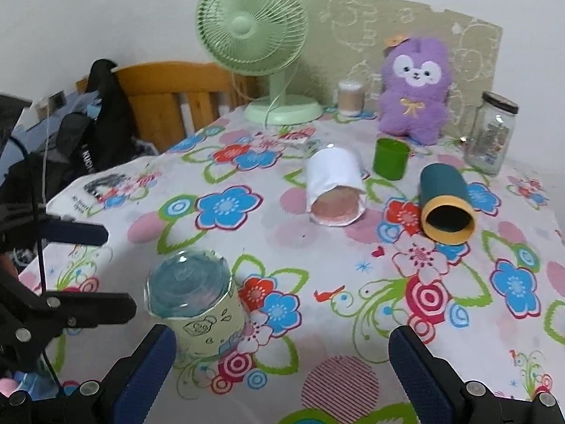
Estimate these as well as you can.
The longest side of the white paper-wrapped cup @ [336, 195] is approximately 9.2 centimeters.
